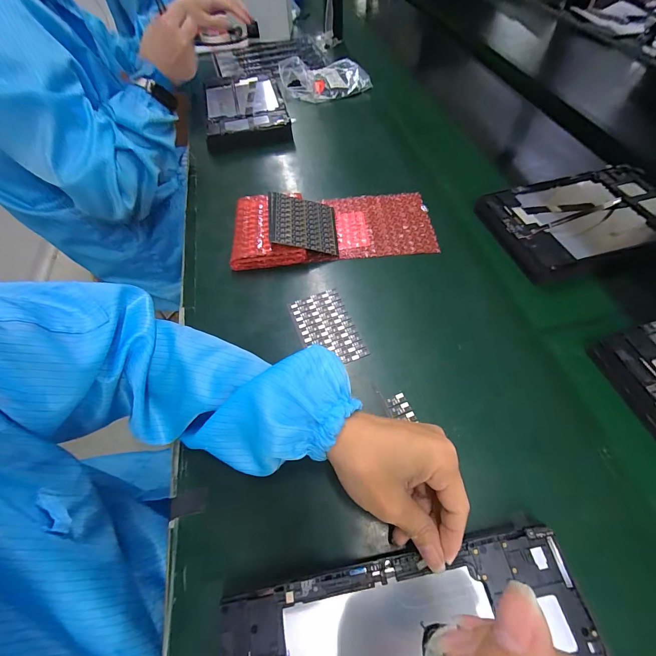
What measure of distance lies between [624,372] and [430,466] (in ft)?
0.79

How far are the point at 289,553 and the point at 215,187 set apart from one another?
52.5 centimetres

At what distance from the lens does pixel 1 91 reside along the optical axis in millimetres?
399

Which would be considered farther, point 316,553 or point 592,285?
point 592,285

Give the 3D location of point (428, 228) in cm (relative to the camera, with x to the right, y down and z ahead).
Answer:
(13.8, -13.6, 43.2)

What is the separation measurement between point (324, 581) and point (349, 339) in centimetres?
21.2

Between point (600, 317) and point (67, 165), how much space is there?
2.435ft

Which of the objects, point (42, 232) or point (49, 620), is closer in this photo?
point (49, 620)

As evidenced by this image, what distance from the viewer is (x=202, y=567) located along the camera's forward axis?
254mm

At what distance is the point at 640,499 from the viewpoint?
0.831 ft

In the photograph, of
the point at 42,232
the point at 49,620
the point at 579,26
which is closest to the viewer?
the point at 49,620

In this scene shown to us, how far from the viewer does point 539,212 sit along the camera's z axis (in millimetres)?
424

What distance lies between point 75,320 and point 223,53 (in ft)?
3.06

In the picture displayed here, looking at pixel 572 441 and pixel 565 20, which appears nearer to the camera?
pixel 572 441

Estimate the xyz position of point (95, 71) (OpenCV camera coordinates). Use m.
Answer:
(-0.353, -0.390, 0.480)

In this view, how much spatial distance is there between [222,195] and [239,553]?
1.604ft

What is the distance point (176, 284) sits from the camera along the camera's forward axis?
0.74 m

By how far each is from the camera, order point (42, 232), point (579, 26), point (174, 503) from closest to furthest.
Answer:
point (174, 503) → point (42, 232) → point (579, 26)

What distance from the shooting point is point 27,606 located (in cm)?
20.0

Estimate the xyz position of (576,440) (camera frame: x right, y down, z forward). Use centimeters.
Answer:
(22.2, 10.1, 28.2)

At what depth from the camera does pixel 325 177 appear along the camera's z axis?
0.53m

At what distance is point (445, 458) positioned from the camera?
204 millimetres

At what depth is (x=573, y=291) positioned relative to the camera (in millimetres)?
379
